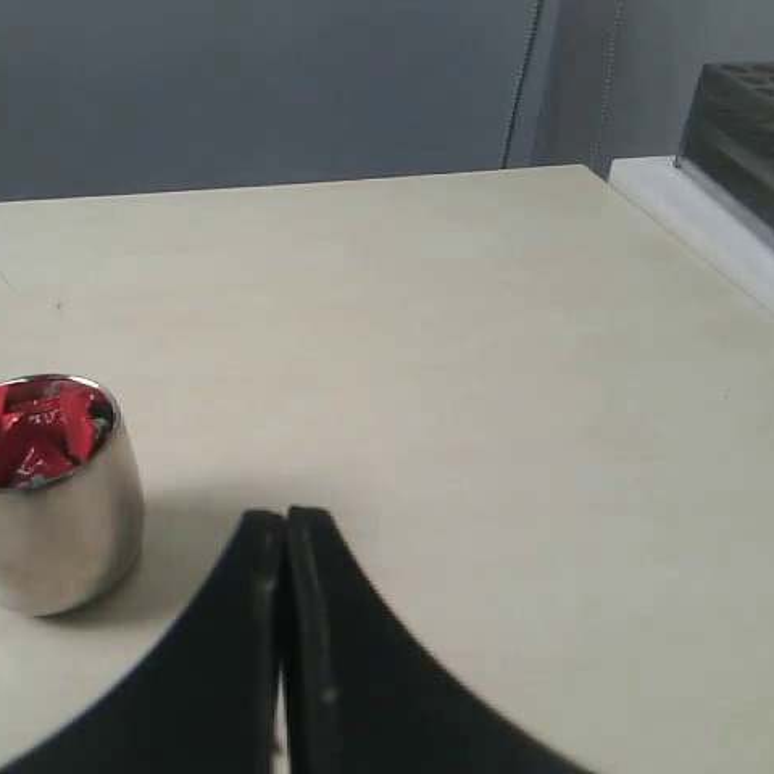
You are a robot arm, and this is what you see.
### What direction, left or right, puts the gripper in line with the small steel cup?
left

